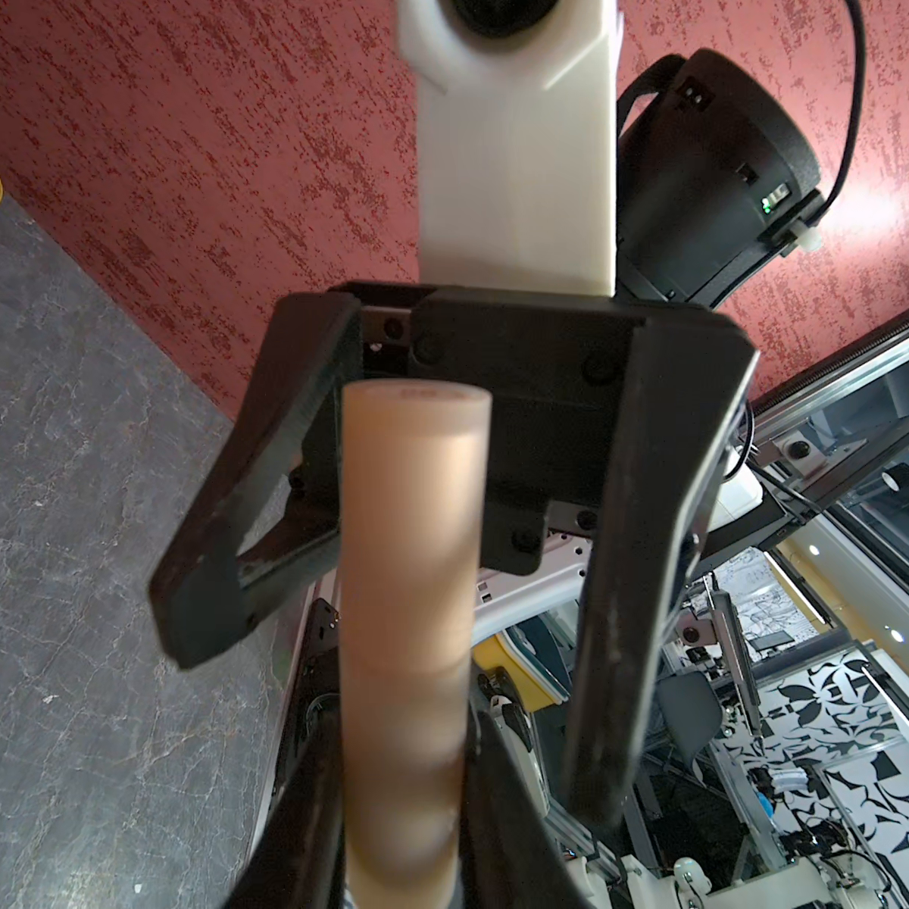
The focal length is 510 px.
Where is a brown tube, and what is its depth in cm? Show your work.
Location: (406, 714)
Edges: (339, 642), (470, 647)
Apparent size = √((470 - 339)² + (647 - 642)²) = 131 px
Physical size ≈ 1.9 cm
Depth = focal length × physical size / apparent size = 510 × 1.9 / 131 = 7.4 cm
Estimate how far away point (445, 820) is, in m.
0.077
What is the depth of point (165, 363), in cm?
61.6
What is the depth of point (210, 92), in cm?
55.8
